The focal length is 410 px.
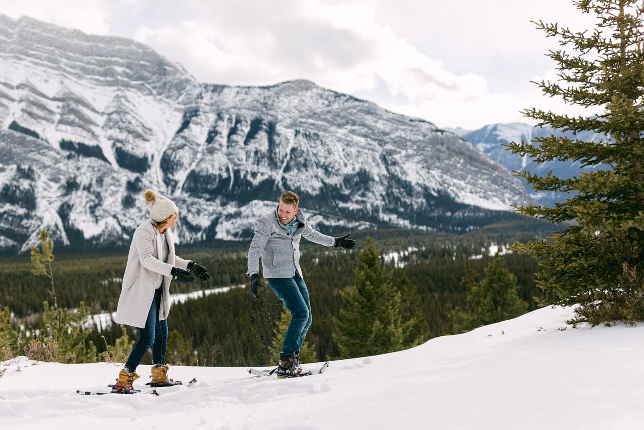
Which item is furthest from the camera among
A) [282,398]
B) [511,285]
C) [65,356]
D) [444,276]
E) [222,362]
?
[444,276]

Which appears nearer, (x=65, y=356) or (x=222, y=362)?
(x=65, y=356)

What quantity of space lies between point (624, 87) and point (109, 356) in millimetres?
13391

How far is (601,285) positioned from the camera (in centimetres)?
676

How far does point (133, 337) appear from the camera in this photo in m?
64.3

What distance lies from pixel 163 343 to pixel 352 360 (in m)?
3.15

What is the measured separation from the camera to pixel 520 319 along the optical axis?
890cm

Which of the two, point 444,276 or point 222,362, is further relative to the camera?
point 444,276

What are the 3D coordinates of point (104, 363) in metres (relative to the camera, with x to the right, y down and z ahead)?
(-4.43, 3.02, 8.37)

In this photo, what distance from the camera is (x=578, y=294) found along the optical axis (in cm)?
695

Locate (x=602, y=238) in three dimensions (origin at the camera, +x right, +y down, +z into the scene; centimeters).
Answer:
(461, 38, 689)

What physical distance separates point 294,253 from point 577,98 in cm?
631

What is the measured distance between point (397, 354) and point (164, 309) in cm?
386

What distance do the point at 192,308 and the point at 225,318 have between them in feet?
33.7

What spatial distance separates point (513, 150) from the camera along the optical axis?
8.68 m

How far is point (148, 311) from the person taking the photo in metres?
5.46

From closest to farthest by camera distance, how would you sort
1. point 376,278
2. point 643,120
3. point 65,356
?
point 643,120 < point 65,356 < point 376,278

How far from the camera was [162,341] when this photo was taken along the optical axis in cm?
588

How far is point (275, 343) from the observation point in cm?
2588

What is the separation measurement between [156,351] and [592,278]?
7.03 m

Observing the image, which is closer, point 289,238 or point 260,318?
point 289,238

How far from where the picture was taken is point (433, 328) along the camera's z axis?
4925cm

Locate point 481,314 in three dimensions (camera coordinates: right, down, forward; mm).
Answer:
(11861, 7401, 30928)
